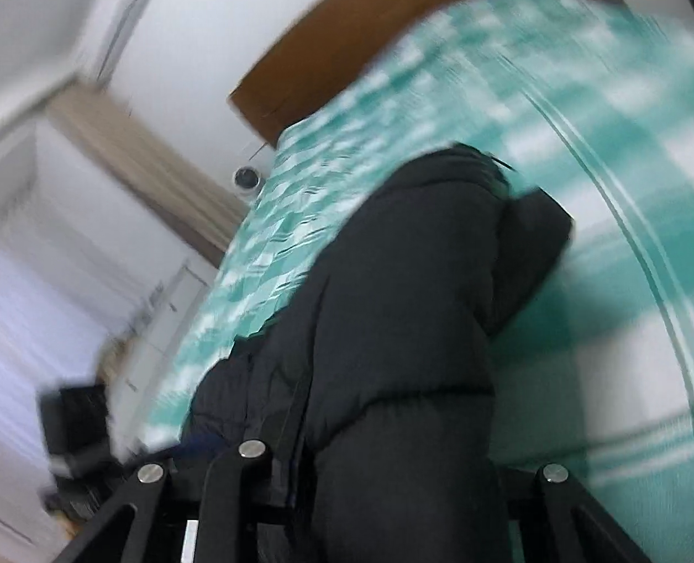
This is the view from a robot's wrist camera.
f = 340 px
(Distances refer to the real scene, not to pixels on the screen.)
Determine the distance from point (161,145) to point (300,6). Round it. I get 1.4 metres.
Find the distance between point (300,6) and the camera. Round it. About 1.3 metres from the camera.
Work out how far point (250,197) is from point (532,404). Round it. Around 2.2 metres, point to point.
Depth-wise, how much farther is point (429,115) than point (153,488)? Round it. About 0.7 metres.
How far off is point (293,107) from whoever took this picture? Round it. Looks like 1.7 metres.
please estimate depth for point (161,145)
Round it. Roughly 2.1 metres from the viewpoint.
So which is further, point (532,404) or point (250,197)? Looks like point (250,197).
